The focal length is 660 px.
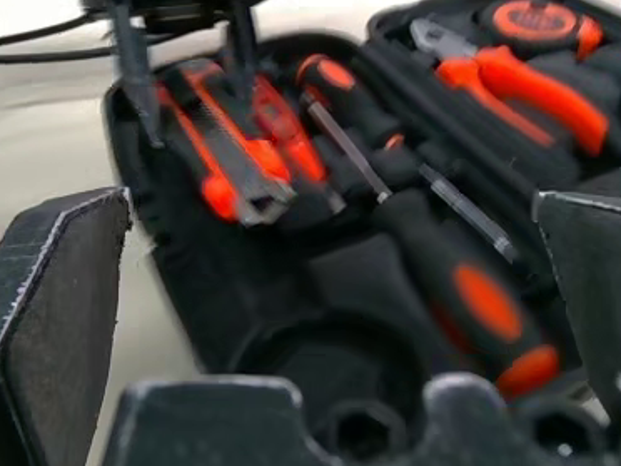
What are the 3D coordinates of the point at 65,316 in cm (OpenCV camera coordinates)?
(-2.7, 0.9, 7.2)

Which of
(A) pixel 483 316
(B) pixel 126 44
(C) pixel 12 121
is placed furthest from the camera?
(C) pixel 12 121

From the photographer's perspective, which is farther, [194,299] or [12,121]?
[12,121]

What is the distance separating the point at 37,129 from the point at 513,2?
0.286 m

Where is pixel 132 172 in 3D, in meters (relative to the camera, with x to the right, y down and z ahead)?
(-0.078, -0.027, 0.287)

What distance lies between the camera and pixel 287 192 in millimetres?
250

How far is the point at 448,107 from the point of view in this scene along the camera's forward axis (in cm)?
30.3

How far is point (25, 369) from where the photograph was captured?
62mm

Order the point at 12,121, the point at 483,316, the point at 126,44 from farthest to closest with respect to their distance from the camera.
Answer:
the point at 12,121 > the point at 126,44 > the point at 483,316

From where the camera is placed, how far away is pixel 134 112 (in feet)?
1.055

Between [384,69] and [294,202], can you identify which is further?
[384,69]

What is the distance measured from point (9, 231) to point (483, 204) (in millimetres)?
216

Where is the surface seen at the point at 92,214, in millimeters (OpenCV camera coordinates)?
(-29, -2, 86)

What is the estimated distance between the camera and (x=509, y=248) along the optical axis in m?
0.243

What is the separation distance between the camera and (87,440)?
3.06 inches

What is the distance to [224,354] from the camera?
0.216 m

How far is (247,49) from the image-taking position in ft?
0.965

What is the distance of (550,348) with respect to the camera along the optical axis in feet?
0.686

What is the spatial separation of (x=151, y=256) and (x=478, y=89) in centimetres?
17.4

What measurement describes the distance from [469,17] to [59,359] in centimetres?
36.2

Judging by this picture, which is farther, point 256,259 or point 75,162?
point 75,162

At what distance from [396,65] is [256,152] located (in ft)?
0.362

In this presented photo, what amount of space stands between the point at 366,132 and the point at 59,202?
230 mm
